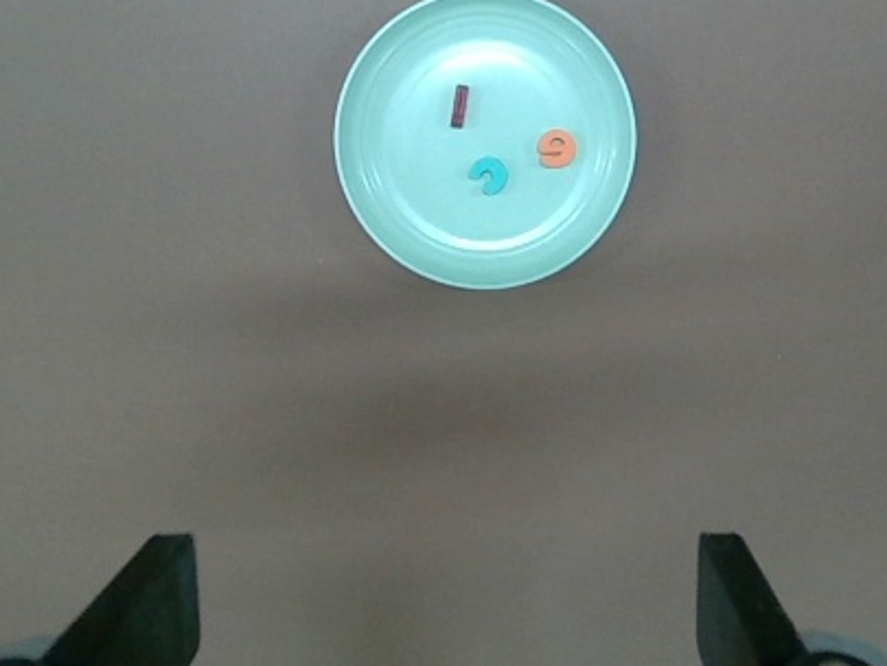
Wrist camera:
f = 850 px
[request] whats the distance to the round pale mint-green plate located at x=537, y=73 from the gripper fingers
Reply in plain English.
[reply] About 44.0 cm from the round pale mint-green plate.
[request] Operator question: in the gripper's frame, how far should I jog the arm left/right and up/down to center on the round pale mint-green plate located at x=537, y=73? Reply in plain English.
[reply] It's 3.2 cm right and 13.2 cm up.
